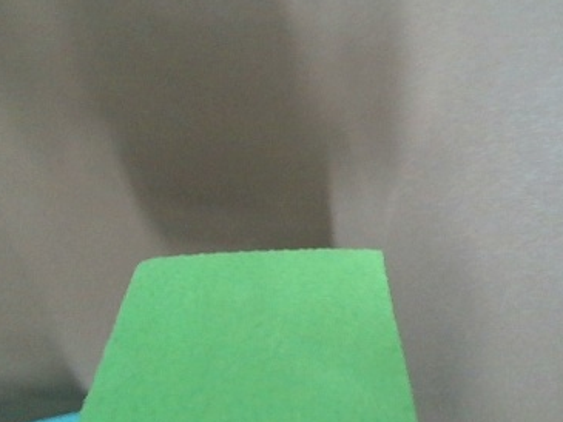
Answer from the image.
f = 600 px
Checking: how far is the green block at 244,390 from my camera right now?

11.2 cm

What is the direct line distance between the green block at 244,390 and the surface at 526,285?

13.1 cm

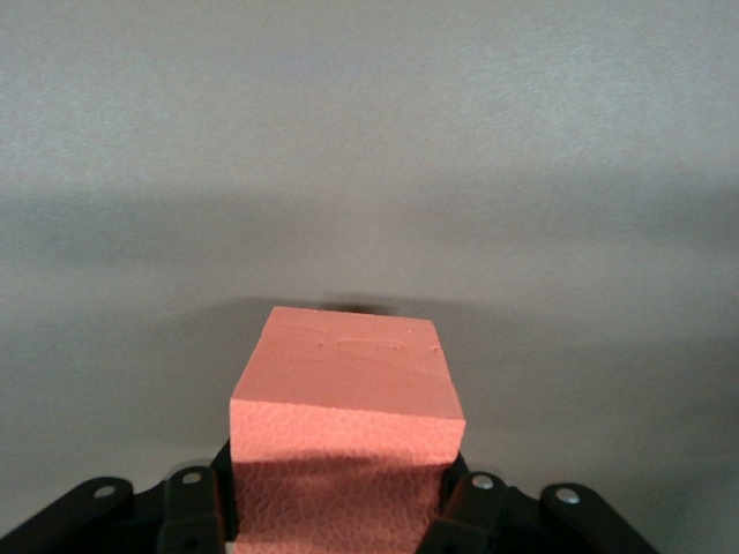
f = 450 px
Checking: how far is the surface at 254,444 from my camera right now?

11.3 cm

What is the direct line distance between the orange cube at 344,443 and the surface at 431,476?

2.6 cm

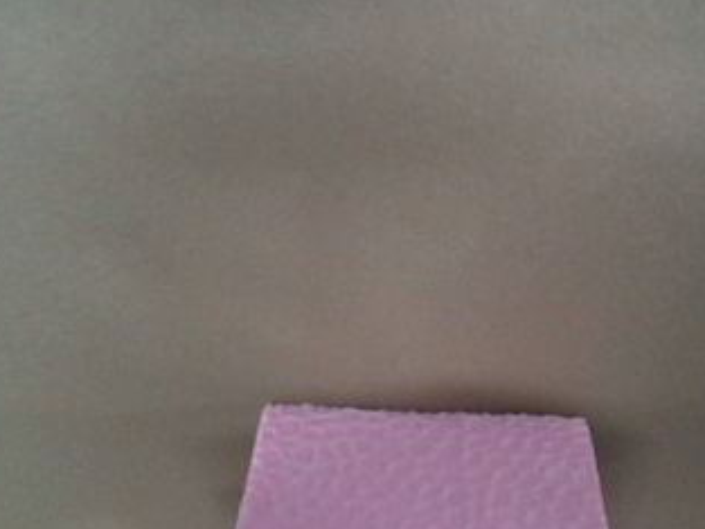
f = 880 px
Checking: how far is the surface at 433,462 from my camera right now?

14.4 cm

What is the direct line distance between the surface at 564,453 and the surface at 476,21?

7.3 cm

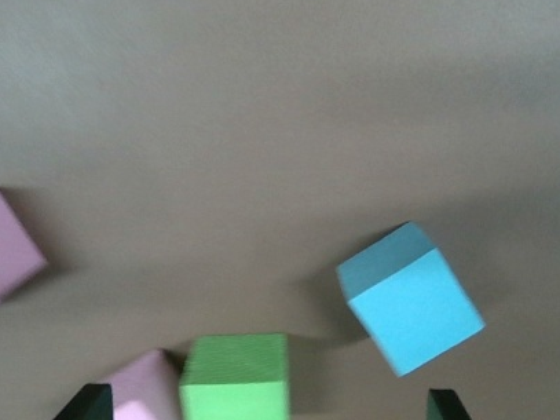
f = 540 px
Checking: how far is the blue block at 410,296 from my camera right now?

30.9 cm

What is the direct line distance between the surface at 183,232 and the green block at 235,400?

11.3 cm

